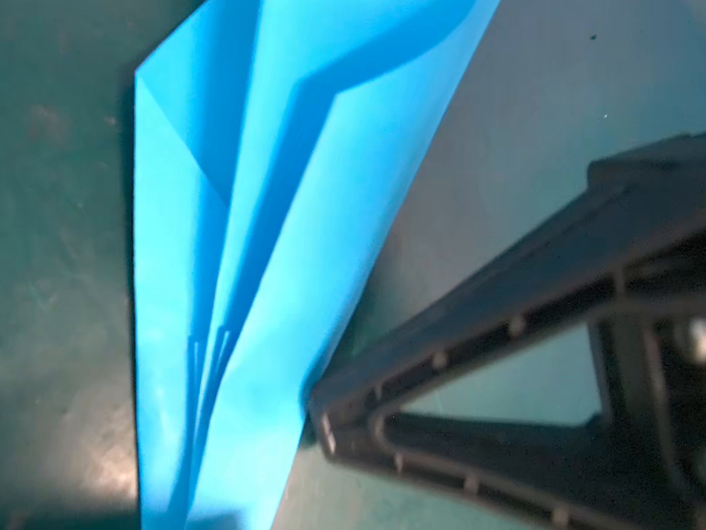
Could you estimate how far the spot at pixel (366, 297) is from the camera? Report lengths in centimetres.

12.6 cm

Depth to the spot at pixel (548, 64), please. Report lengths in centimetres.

20.8 cm

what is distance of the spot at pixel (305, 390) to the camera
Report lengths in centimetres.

10.9 cm

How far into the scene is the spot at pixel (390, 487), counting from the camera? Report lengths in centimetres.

13.2 cm

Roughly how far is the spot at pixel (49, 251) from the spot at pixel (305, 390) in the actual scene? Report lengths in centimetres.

6.3 cm

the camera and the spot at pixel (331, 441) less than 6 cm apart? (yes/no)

no

